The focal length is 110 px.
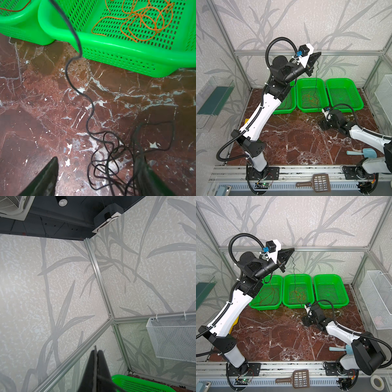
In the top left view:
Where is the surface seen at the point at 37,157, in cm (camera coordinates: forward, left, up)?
(20.0, 11.1, -10.3)

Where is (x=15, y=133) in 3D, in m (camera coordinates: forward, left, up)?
(0.224, 0.171, -0.069)

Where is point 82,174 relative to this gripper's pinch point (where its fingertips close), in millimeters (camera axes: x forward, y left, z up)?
(83, 21, -65)

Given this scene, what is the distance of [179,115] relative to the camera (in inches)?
6.98

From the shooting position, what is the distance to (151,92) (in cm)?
19.7

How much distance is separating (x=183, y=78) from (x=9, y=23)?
1.027 ft

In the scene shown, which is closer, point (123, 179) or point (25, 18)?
point (123, 179)

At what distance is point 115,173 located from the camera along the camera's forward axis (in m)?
0.169

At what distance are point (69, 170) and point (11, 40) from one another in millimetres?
371

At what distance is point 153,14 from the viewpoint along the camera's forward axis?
23.8 centimetres

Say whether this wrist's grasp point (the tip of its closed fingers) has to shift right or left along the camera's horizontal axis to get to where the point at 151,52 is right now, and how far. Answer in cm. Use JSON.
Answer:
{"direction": "right", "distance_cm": 5.6}

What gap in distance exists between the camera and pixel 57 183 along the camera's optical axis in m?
0.180

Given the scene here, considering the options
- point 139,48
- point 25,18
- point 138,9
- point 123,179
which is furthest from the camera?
point 138,9

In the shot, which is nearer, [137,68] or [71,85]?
[137,68]

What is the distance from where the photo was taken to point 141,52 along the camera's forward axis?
11.3 centimetres

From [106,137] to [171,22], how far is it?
0.251 m

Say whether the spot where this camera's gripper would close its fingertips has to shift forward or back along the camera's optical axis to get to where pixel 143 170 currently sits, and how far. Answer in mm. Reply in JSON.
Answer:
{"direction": "back", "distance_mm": 18}

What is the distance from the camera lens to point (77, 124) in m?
0.205

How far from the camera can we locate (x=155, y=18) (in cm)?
23.5

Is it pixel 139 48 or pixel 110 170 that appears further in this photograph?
pixel 110 170

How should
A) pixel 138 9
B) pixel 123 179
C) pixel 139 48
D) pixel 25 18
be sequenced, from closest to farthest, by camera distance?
pixel 139 48 < pixel 123 179 < pixel 25 18 < pixel 138 9

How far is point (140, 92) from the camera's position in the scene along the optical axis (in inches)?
7.88

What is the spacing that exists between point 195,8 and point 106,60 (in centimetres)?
19.6

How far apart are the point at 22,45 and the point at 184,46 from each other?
38.4 cm

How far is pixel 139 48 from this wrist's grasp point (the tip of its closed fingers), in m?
0.111

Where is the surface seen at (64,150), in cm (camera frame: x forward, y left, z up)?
(19.5, 6.1, -8.8)

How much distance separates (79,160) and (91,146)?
0.099 ft
